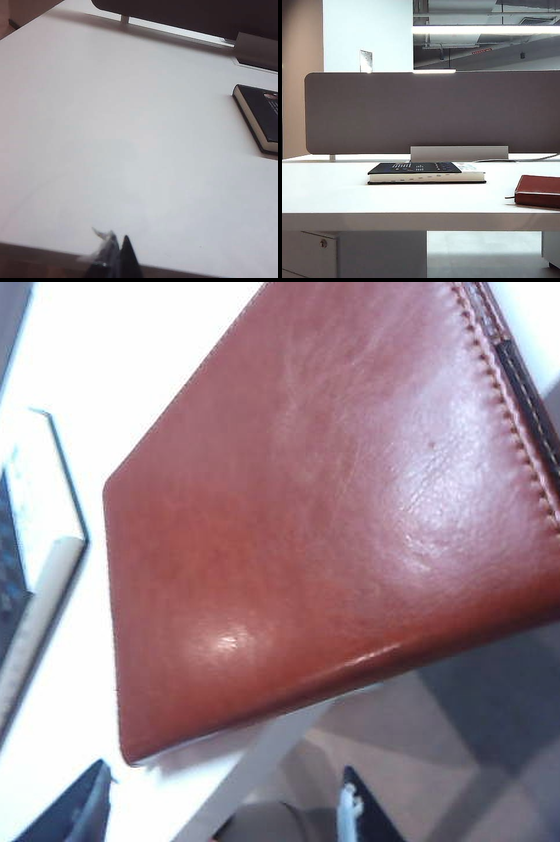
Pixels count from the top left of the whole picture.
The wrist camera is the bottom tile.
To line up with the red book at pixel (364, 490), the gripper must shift right.
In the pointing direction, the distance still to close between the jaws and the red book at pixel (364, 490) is 7.8 centimeters.
